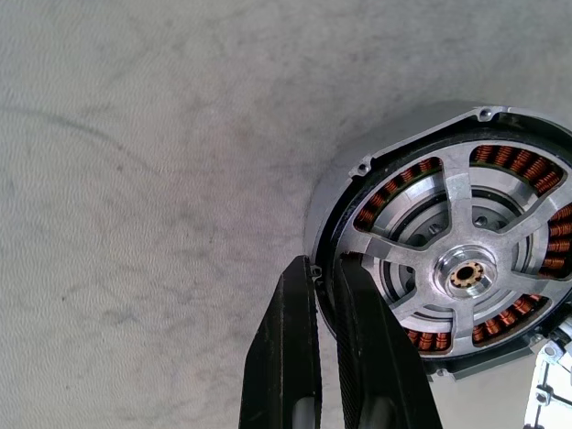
the depth at the surface at (500, 254)? (Unit: inches) Round it.
4in.
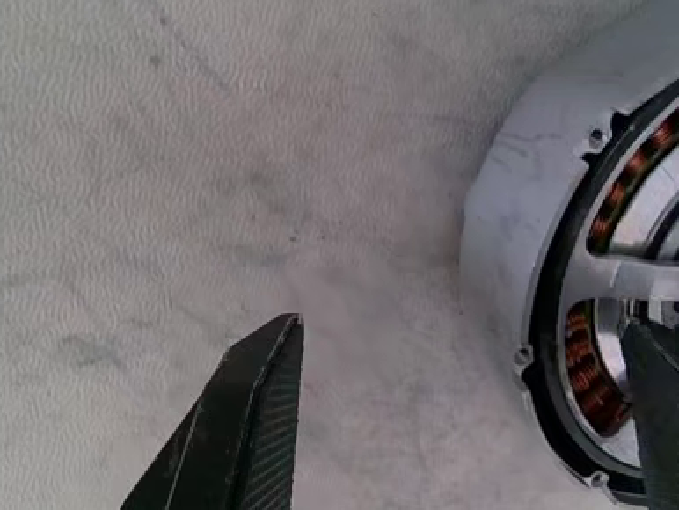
the depth at the motor housing near (509, 231)? (Unit: inches) Round it.
4in.
